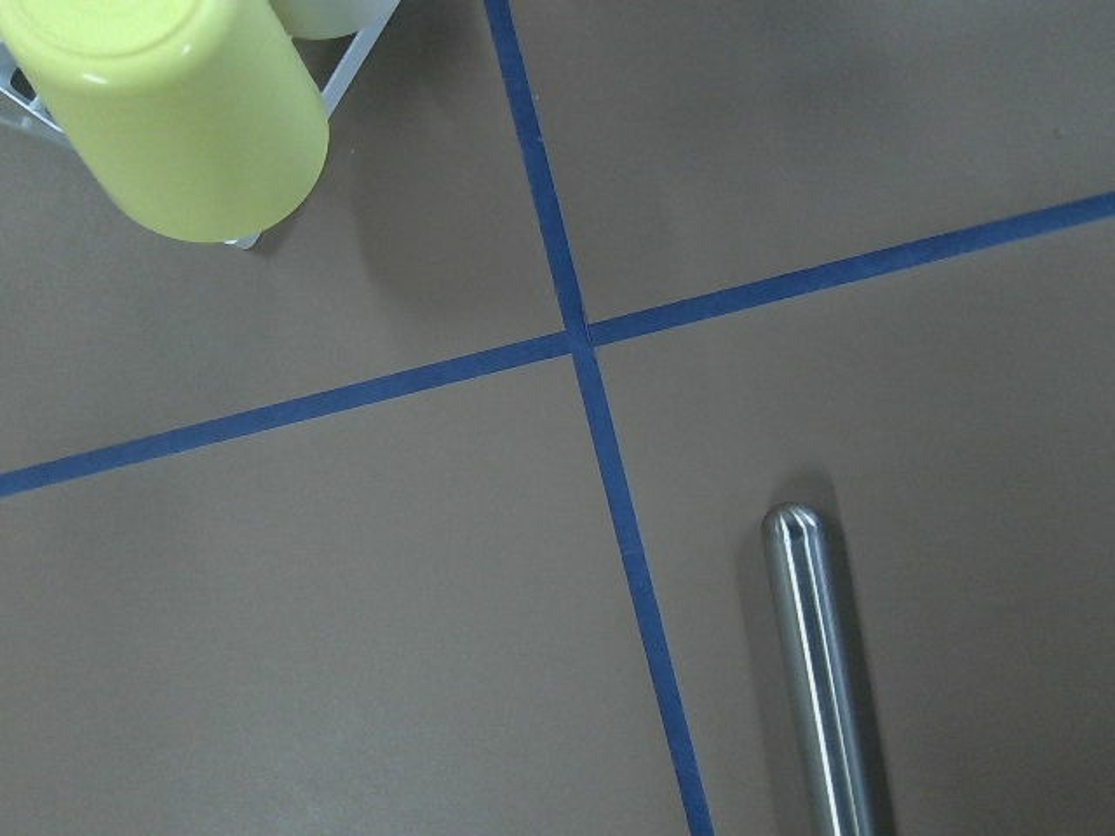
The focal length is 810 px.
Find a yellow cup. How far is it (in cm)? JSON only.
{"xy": [187, 100], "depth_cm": 19.9}
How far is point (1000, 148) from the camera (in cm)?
32.3
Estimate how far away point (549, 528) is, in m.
0.34
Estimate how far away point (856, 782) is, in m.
0.33
